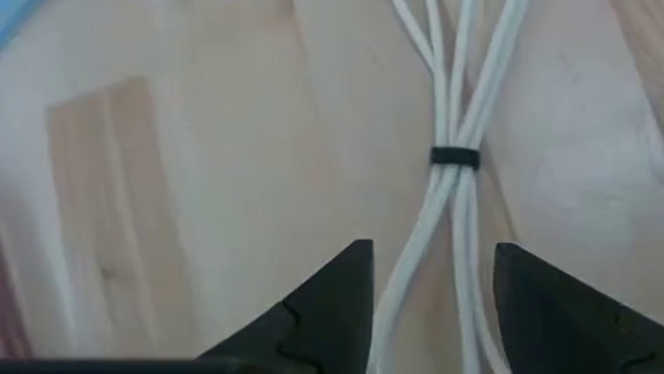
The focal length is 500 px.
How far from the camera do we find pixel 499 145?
132 millimetres

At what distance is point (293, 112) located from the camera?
6.04 inches

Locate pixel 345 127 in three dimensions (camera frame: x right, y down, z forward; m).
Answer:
(0.004, -0.018, 0.147)

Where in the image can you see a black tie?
(455, 154)

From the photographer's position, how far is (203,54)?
0.166m

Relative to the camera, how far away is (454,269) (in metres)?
0.133

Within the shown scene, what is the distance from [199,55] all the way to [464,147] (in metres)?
0.091

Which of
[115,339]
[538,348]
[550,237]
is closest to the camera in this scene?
[538,348]

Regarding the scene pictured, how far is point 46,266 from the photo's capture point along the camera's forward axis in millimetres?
176

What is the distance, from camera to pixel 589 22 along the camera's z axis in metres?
0.128

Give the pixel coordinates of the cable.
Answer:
(489, 74)

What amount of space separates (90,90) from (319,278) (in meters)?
0.132

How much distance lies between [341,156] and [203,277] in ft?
0.183

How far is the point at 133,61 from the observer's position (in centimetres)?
17.5

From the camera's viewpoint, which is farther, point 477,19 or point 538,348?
point 477,19

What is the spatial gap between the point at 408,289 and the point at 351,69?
2.61 inches

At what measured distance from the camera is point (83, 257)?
0.172 metres

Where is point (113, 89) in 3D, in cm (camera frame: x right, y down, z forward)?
(-7.3, -3.3, 17.6)

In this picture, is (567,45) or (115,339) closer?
(567,45)
